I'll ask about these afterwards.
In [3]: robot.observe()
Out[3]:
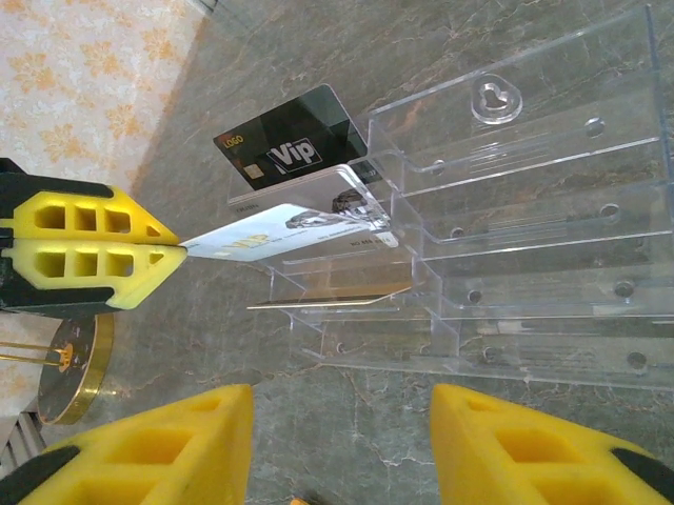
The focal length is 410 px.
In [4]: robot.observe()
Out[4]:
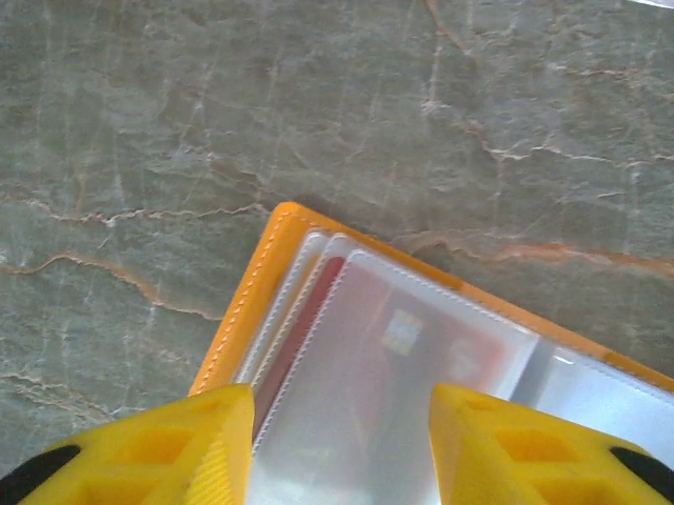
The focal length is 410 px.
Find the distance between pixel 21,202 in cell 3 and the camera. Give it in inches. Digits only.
6.1
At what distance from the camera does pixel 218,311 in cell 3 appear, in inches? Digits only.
14.7
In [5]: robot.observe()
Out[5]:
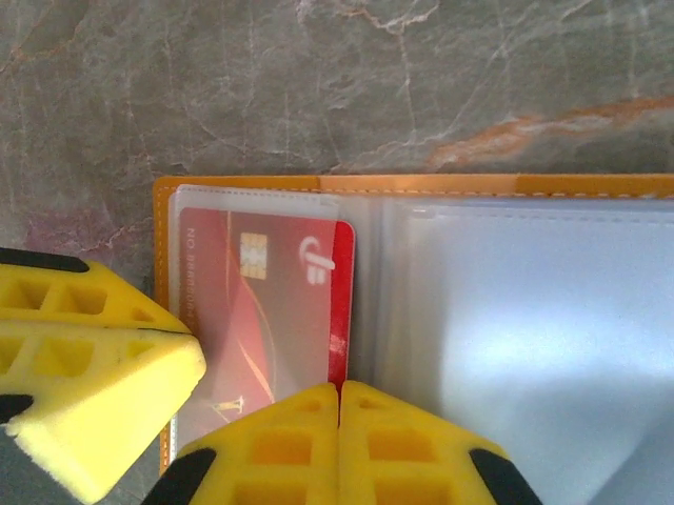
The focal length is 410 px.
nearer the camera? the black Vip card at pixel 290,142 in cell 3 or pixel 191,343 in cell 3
black Vip card at pixel 290,142 in cell 3
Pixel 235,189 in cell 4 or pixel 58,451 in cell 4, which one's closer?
pixel 58,451 in cell 4
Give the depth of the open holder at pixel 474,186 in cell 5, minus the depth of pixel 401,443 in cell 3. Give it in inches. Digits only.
-5.7
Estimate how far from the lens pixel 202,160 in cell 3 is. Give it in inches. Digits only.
19.5
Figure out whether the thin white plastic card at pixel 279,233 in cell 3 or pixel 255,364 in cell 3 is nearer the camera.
thin white plastic card at pixel 279,233 in cell 3
